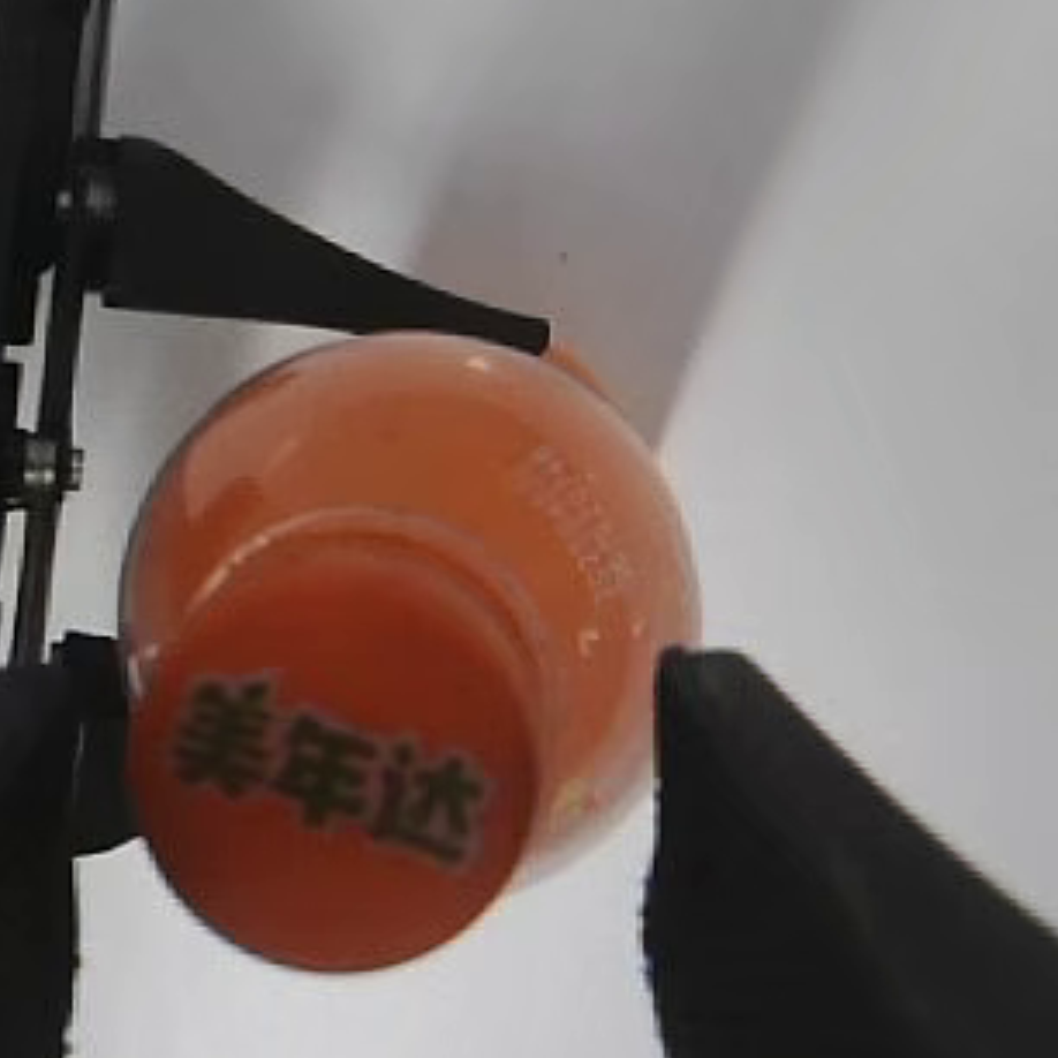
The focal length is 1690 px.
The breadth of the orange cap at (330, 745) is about three centimetres.
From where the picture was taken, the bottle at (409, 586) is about twelve centimetres away.
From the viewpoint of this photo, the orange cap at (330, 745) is twelve centimetres away.
